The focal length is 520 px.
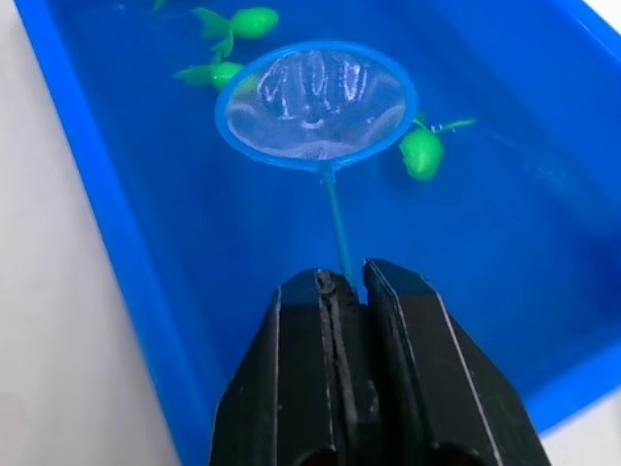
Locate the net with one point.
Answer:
(317,104)

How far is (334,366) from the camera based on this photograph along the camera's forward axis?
2.55 inches

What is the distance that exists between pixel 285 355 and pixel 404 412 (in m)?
0.016

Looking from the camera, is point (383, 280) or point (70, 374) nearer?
point (383, 280)

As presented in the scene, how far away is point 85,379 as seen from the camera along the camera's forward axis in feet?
0.693

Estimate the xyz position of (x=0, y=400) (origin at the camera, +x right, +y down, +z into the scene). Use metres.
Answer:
(-0.125, 0.068, 0.208)

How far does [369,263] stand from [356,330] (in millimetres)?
19

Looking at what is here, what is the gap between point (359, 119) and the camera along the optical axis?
0.630 ft

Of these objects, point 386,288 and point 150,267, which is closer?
point 386,288

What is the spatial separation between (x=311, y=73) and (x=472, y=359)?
15.8cm

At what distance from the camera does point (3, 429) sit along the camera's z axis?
0.202 m

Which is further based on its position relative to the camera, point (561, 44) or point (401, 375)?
point (561, 44)

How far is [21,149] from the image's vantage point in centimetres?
26.4

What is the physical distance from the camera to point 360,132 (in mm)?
190

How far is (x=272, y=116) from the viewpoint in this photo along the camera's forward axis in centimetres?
19.4

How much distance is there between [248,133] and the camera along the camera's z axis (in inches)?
7.48

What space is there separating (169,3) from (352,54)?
0.414 feet

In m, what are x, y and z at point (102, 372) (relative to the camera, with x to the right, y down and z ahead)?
(-0.086, 0.057, 0.213)
